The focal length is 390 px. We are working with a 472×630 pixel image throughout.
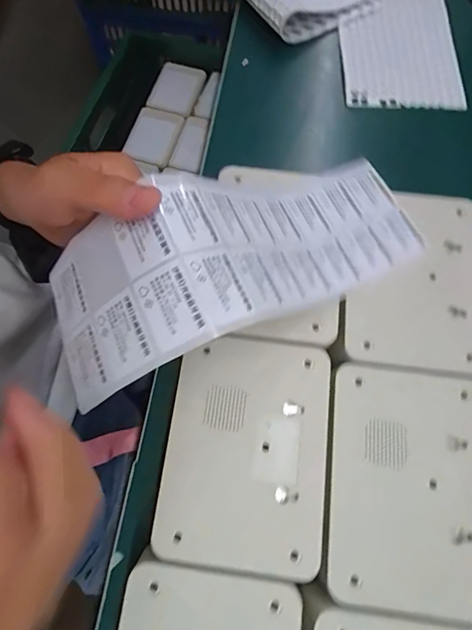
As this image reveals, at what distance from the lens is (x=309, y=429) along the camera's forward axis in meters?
0.266

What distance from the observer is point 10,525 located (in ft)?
0.426

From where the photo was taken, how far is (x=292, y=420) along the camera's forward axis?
0.879ft

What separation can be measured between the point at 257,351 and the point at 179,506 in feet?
0.362

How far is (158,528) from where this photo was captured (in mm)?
250

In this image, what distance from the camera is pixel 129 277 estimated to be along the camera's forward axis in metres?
0.206

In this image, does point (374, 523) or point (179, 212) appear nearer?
point (179, 212)

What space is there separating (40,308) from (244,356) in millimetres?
203

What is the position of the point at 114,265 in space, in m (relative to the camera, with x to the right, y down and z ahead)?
(-0.066, -0.027, 0.213)

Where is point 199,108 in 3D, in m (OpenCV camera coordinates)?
(-0.081, -0.458, 0.850)

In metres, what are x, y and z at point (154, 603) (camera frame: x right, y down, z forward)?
(-0.048, 0.166, 0.236)

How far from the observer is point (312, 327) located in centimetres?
28.4

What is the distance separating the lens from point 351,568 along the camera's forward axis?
24.3cm

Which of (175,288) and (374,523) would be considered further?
(374,523)

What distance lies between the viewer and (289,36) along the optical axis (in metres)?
0.412

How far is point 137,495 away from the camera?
12.04 inches

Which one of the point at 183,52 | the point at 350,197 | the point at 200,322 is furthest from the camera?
the point at 183,52

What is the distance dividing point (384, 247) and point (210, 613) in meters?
0.265

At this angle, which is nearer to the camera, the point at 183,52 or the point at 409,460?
the point at 409,460

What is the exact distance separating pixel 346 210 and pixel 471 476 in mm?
201

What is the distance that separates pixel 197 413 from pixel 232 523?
0.069m

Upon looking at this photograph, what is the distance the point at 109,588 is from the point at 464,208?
1.265 feet

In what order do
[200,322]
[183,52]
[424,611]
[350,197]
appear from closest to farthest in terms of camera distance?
[200,322], [424,611], [350,197], [183,52]
